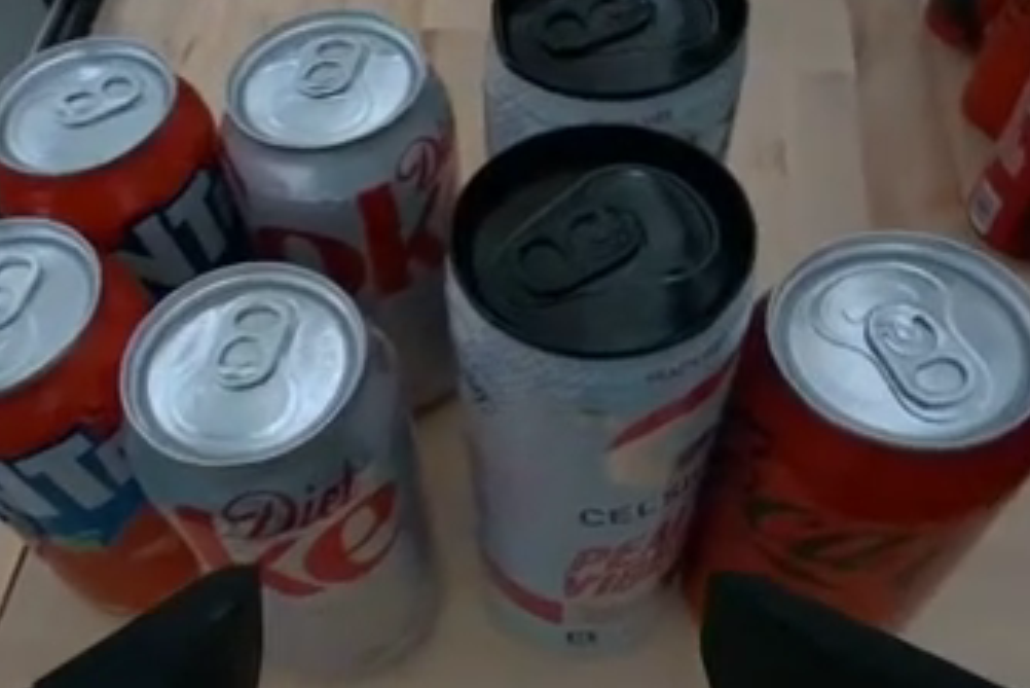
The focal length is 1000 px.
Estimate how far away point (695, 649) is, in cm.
29.0
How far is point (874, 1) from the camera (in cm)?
63.8
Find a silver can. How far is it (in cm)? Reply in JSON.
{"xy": [260, 390], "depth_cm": 20.6}
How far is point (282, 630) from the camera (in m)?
0.255
